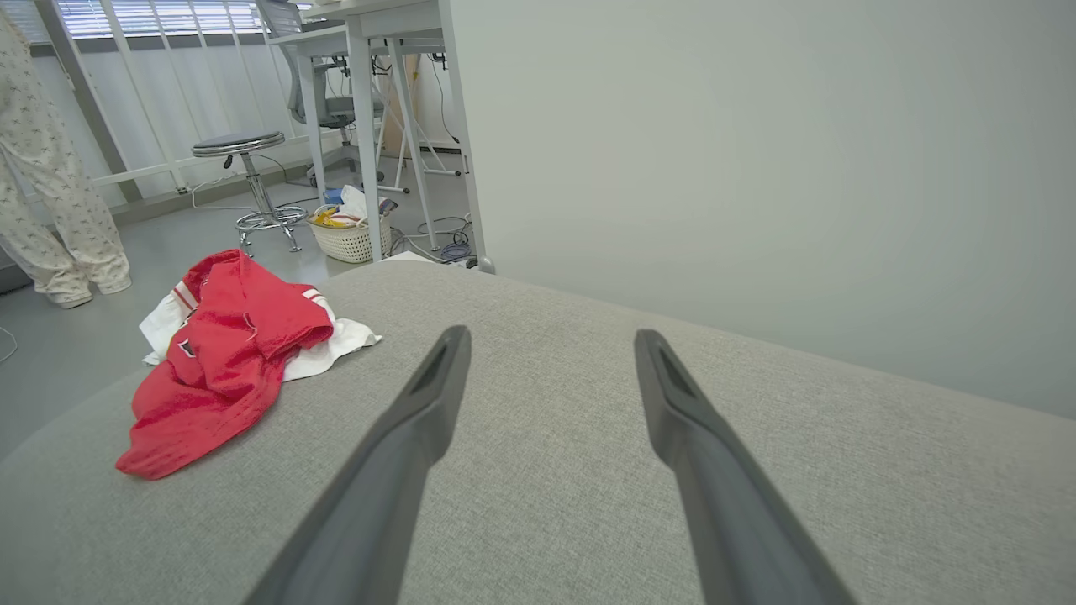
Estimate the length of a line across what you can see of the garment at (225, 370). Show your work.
Actual size: about 20.9 cm
Edge pixels: (174, 472), (274, 275)
Size in pixels = sqrt((274 - 174)^2 + (472 - 275)^2) = 221 px
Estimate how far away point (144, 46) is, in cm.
213.7
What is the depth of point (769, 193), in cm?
51.8
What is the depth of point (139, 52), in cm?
213.0
